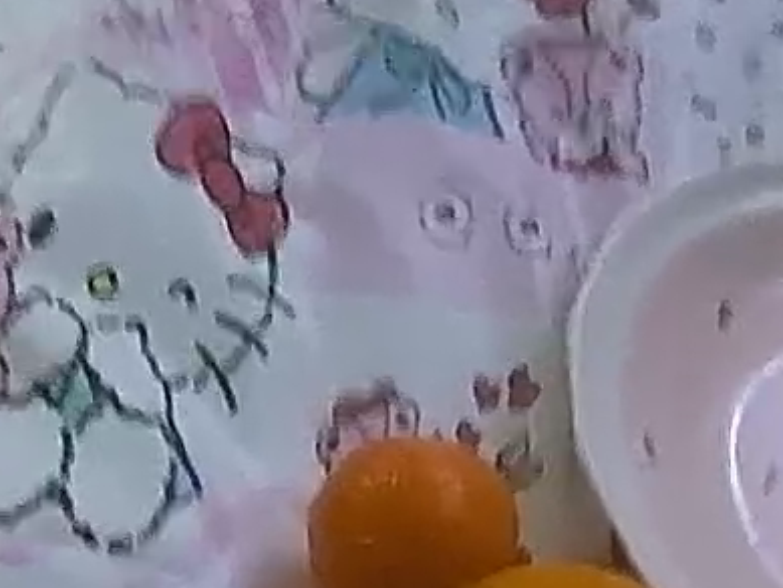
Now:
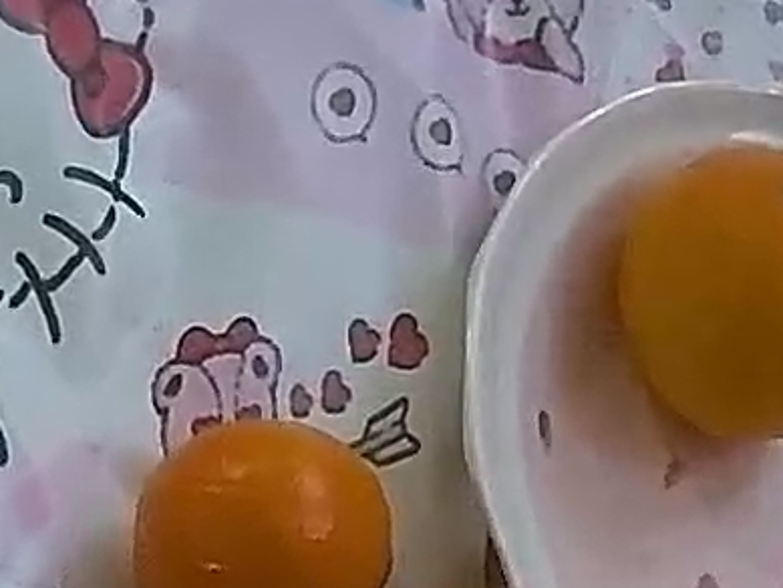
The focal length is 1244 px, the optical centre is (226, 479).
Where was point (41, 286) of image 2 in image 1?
[218, 370]
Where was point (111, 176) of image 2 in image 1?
[266, 284]
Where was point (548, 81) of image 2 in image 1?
[617, 185]
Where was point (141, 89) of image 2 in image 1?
[282, 220]
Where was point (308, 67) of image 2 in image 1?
[415, 193]
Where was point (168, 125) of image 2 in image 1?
[305, 247]
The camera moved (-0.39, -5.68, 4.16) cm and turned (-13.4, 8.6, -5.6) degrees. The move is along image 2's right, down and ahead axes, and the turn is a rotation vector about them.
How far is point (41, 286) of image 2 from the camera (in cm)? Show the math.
Match in image 1: (218, 370)
Lens distortion: small
Corrected for the turn = (218, 370) rotated by (13.4, -8.6, 5.6) degrees = (50, 52)
Disparity in y = 52 - 286 = -234 px
Pixels from centre = 52 - 479 = -427 px
Depth = (focal length · move down - pixels from centre · move ahead) / disparity = (1244 · (-5.68) - (-427) · 4.16) / (-234) = (-7065.92 - (-1776.32)) / (-234) = -5289.6 / (-234) = 22.6 cm
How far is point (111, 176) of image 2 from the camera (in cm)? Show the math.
Match in image 1: (266, 284)
Lens distortion: too large to triangulate
Depth by eye ≈ 23.5 cm
